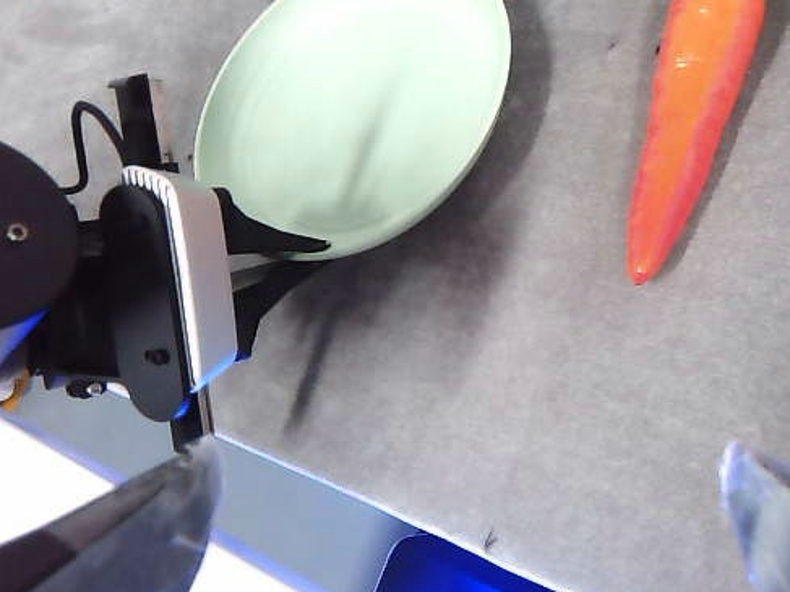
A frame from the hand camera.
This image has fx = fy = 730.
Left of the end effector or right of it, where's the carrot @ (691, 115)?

right

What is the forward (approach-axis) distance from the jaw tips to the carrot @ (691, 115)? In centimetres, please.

20.9

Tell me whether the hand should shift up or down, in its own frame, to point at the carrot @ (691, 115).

up

